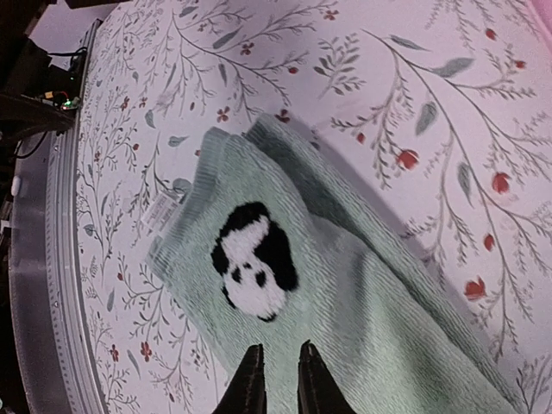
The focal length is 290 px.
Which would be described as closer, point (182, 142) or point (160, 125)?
point (182, 142)

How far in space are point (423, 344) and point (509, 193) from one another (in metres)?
0.086

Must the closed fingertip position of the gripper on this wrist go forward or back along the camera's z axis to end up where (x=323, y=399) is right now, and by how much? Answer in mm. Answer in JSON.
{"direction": "back", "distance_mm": 34}

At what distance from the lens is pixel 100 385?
259 mm

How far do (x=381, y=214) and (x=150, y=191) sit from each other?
0.653ft

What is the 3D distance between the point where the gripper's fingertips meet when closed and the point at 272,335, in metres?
0.059

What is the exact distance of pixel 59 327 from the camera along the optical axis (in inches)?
12.74

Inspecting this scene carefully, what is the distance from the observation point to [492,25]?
127mm

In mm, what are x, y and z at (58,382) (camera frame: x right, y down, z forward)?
(-355, 287, 323)

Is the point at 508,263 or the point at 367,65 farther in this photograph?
the point at 367,65

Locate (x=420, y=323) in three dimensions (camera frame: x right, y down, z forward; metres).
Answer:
(0.065, 0.053, 0.115)

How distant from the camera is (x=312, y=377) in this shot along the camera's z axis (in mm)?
69

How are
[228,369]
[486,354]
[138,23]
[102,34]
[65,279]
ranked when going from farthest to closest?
[102,34] → [138,23] → [65,279] → [228,369] → [486,354]

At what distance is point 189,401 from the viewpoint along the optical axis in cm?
19.2

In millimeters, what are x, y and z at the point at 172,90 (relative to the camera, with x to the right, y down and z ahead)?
(-103, -114, 264)

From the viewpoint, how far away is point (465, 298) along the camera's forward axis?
0.121 metres

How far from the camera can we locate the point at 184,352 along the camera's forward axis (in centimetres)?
20.1

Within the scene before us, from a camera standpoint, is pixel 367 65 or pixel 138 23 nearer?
pixel 367 65

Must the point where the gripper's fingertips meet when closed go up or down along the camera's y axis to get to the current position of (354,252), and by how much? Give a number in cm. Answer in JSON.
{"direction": "up", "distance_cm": 3.0}

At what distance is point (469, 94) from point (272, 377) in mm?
196

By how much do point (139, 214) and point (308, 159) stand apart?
0.575 ft

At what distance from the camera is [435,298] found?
0.394 ft

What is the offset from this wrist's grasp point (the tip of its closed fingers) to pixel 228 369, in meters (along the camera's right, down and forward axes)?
(-0.032, 0.053, 0.073)

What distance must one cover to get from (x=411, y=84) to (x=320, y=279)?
0.403 feet

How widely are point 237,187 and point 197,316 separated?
0.091 m

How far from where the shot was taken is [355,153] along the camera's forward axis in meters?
0.163

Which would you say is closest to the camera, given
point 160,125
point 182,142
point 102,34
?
point 182,142
